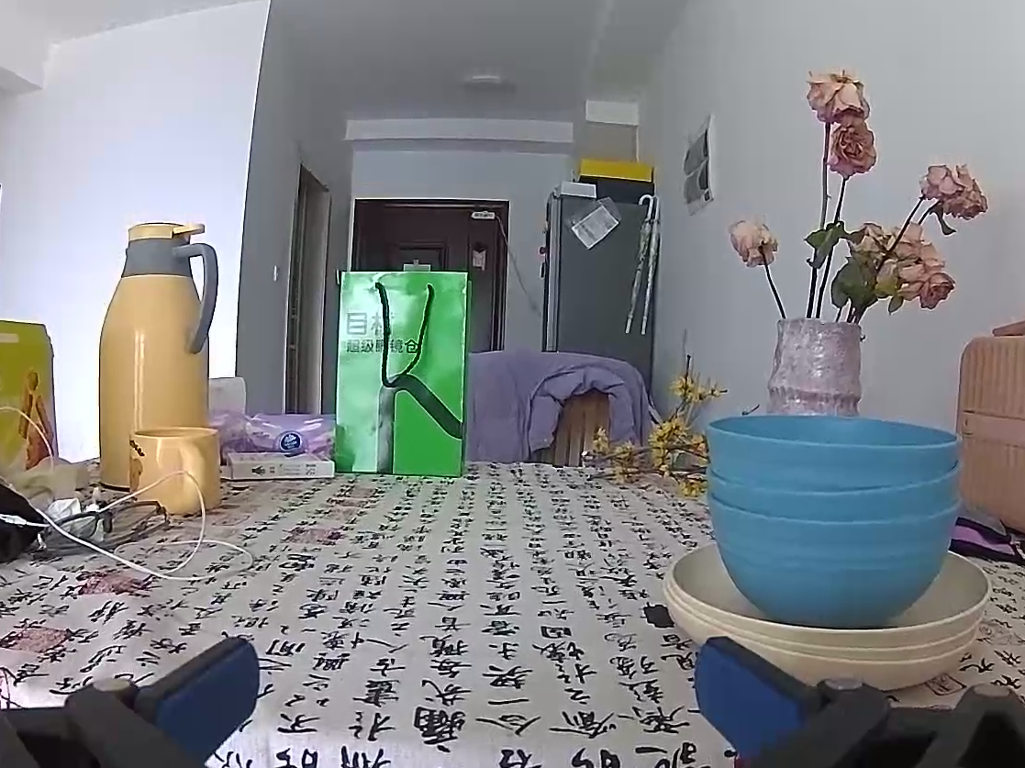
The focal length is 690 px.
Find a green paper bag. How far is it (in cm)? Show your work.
Pixel: (402, 325)
Edge pixels: (337, 369), (464, 374)
Apparent size = sqrt((464 - 337)^2 + (374 - 369)^2) = 127 px
Physical size ≈ 17.1 cm
Distance = focal length * physical size / apparent size = 690 * 17.1 / 127 = 92.9 cm
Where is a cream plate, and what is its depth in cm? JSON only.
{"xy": [968, 590], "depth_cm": 32.6}
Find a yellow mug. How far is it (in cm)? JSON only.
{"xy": [162, 453], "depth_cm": 60.9}
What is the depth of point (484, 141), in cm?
465.9
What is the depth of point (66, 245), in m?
2.91
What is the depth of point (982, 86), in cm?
77.1
